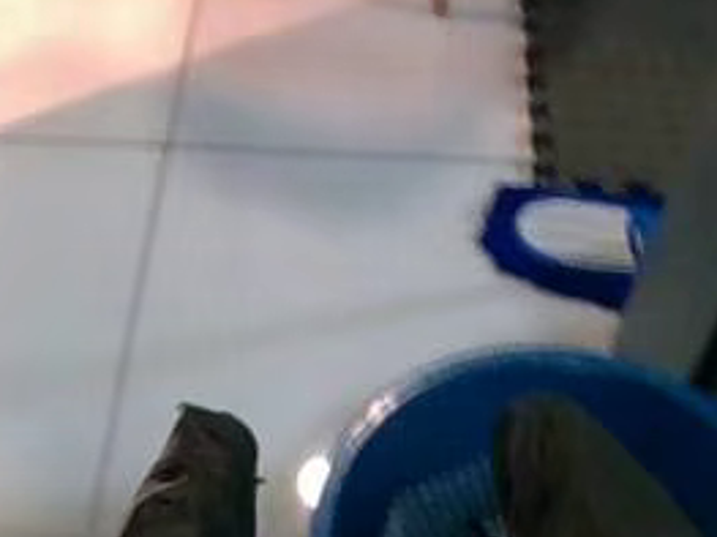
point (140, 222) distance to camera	110.6 cm
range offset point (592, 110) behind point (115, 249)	17.7 cm
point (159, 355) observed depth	99.2 cm
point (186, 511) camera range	8.1 cm
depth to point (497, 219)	113.0 cm
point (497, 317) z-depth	105.2 cm
